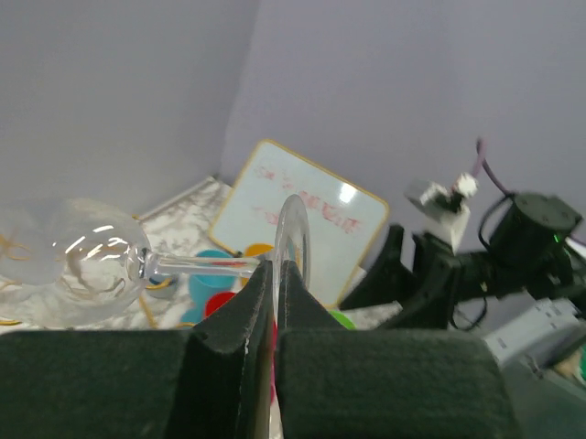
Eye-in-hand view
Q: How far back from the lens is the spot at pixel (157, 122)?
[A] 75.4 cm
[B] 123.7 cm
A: A
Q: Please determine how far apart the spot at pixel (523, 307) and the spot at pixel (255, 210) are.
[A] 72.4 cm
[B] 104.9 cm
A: A
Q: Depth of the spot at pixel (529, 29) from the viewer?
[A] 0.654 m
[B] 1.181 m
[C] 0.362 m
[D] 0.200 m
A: A
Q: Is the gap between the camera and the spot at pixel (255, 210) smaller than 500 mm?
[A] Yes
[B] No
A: B
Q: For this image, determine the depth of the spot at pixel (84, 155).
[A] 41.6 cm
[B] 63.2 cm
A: B
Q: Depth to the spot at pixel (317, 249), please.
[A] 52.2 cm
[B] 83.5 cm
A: B
